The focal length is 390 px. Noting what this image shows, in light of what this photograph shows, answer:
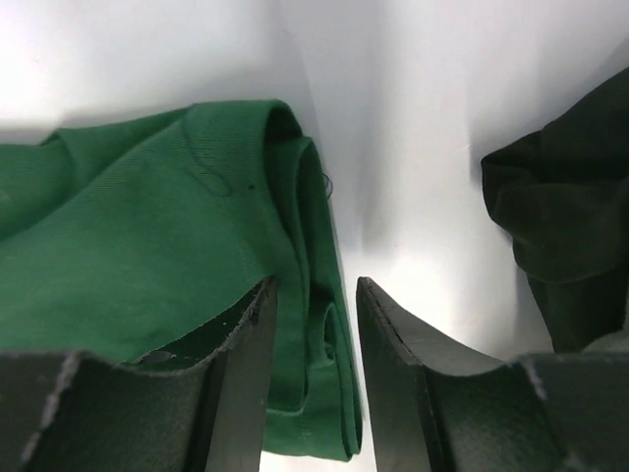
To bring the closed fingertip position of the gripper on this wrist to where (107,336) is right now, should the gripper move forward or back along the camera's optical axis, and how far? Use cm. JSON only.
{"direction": "forward", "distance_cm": 4.5}

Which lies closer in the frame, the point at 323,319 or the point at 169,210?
the point at 169,210

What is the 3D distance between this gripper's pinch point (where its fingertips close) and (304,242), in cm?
1.6

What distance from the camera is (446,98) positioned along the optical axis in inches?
4.95

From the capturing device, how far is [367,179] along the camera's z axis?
0.145m

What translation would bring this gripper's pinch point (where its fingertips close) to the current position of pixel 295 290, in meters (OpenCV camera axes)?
(-0.008, 0.004, 0.003)

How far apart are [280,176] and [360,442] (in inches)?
6.57

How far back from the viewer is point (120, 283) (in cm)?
17.4

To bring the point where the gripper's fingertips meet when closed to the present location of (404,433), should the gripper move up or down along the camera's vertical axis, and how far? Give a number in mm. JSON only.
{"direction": "down", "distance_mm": 18}

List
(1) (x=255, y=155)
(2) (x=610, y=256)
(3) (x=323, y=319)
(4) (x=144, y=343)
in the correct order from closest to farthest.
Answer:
(2) (x=610, y=256) → (1) (x=255, y=155) → (3) (x=323, y=319) → (4) (x=144, y=343)

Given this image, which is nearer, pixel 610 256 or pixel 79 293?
pixel 610 256

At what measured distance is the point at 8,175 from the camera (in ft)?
0.501

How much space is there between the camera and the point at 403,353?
0.075 metres

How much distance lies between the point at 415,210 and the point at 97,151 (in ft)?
0.405

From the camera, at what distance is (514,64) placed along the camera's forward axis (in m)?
0.117

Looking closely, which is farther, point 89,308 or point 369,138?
point 89,308

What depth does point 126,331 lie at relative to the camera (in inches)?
7.53

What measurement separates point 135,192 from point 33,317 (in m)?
0.109

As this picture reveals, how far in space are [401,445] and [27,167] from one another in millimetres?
168

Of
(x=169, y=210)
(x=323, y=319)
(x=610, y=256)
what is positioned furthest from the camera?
(x=323, y=319)

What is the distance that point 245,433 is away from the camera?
3.37 inches

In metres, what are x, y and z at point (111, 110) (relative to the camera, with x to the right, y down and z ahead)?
(-0.079, -0.048, 0.144)

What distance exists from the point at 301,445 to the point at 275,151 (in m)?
0.162

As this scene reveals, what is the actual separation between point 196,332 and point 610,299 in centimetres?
11.0

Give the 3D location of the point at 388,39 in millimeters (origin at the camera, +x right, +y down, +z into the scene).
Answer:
(22, -62, 119)

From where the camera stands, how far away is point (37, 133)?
0.504 ft

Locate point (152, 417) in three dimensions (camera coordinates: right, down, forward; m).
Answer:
(-0.021, 0.022, 0.047)
